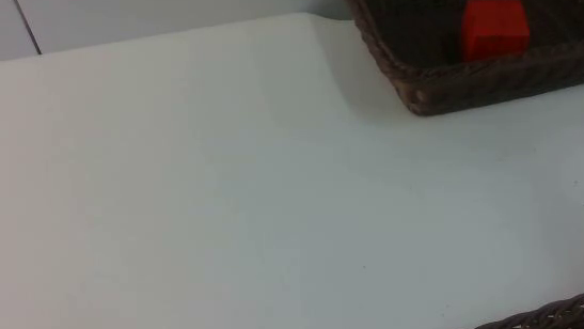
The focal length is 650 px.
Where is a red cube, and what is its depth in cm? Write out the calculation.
Location: (494, 30)
Edges: (461, 29), (529, 29)
Size in pixels = 529 - 461 = 68 px
Real size ≈ 6.0 cm
Distance = focal length × real size / size in pixels = 650 × 6.0 / 68 = 57.4 cm
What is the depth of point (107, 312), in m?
0.484
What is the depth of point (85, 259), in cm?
51.3
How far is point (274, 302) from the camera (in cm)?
49.0
